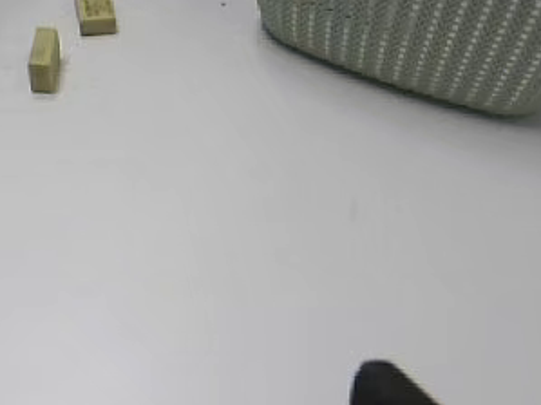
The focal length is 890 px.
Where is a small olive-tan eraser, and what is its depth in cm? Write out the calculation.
Pixel: (47, 42)
Endpoints: (45, 28), (45, 93)
Size in pixels = 93 - 28 = 65 px
Real size ≈ 3.6 cm
Distance = focal length * real size / size in pixels = 890 * 3.6 / 65 = 49.3 cm
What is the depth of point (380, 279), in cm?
41.7
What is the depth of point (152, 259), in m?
0.420
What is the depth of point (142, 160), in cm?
46.1
